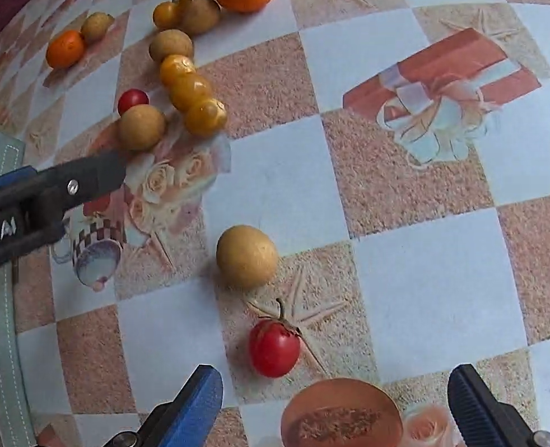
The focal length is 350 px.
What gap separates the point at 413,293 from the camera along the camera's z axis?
0.131 metres

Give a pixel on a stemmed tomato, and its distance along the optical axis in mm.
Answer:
(274,347), 127 mm

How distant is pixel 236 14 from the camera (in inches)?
7.93

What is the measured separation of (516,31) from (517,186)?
0.104m

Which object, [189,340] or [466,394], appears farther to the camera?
[189,340]

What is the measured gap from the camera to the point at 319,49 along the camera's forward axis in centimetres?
17.3

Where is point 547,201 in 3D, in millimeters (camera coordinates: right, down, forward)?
(120, -15, 120)

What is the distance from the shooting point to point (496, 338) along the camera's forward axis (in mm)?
114

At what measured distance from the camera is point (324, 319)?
140mm

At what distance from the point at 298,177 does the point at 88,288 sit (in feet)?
0.468

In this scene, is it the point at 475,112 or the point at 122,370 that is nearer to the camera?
the point at 475,112

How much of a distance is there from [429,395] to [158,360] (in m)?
0.132

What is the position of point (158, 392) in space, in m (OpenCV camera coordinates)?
(-0.065, 0.085, 0.158)

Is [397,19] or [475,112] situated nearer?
[475,112]

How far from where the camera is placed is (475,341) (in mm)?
117

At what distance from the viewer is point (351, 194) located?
0.489 feet

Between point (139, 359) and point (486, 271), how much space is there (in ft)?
0.579

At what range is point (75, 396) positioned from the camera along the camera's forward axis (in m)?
0.179
